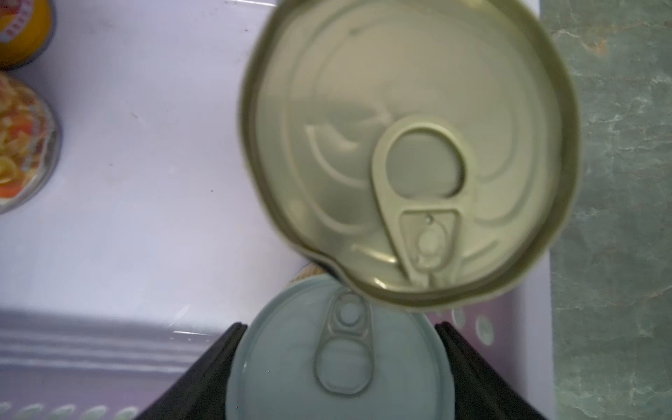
The point at (90, 262) appears at a camera distance of 13 centimeters.
Relative to the camera, the point at (500, 386) sits at a depth of 6 centimeters.
From the lens, the point at (75, 90) is about 14 centimeters away.
